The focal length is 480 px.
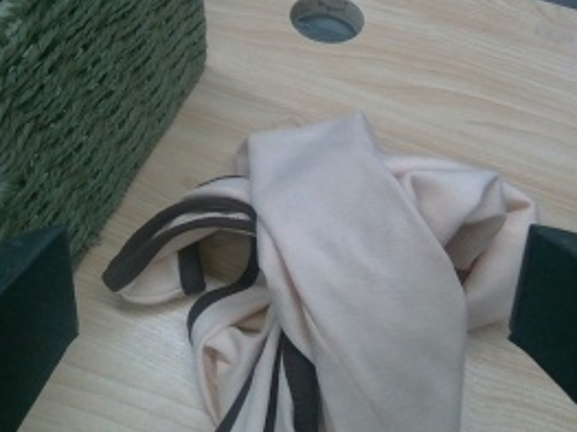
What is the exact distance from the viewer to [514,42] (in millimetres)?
324

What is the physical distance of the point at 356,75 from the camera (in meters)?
0.30

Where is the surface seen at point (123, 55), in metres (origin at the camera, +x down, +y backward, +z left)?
(-0.068, -0.195, 0.070)

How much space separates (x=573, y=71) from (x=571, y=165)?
0.08 meters

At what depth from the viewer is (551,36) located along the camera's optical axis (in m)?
0.33

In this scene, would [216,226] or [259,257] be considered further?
[216,226]

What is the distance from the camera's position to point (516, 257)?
0.20 m

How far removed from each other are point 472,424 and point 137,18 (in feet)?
0.73

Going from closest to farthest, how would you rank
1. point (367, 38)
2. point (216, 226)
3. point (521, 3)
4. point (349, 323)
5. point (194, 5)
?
point (349, 323) < point (216, 226) < point (194, 5) < point (367, 38) < point (521, 3)

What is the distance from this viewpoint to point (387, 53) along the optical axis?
31.0cm

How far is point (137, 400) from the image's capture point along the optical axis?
19.7 centimetres

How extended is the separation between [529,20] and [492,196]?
0.739 feet

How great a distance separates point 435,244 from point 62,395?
0.529 feet

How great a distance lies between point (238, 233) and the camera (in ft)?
0.78

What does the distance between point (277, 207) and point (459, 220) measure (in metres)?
0.06

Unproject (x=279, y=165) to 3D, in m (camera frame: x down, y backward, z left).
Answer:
(-0.021, -0.195, 0.004)

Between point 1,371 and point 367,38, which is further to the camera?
point 367,38

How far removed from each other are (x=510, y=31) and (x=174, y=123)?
233 millimetres

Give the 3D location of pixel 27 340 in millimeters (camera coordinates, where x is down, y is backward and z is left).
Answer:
(20, -72, 41)

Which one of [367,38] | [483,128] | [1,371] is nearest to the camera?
[1,371]

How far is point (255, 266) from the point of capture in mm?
225

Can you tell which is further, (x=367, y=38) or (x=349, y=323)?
(x=367, y=38)

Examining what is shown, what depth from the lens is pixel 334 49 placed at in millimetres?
308
